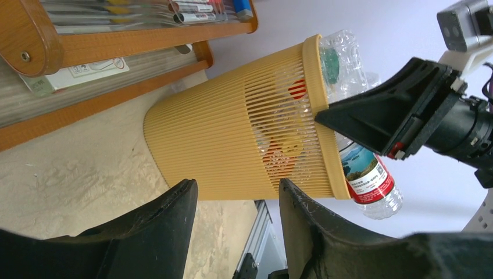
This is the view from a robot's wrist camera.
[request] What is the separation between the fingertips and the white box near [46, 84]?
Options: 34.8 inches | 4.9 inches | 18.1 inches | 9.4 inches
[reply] 9.4 inches
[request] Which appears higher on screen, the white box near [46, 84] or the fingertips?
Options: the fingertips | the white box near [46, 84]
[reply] the white box near [46, 84]
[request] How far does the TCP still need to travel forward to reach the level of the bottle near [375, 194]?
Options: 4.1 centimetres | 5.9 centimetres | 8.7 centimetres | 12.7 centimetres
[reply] 8.7 centimetres
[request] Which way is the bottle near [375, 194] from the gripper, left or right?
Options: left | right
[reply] right
